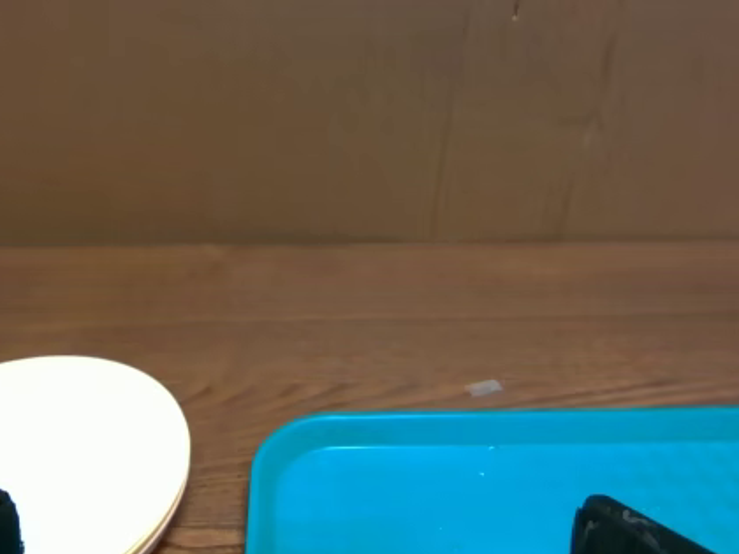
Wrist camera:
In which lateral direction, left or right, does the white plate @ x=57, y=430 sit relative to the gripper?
Left.
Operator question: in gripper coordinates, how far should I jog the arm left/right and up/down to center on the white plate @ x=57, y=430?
Left by 147 mm and down by 142 mm.
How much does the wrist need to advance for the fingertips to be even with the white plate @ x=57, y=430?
211 mm.
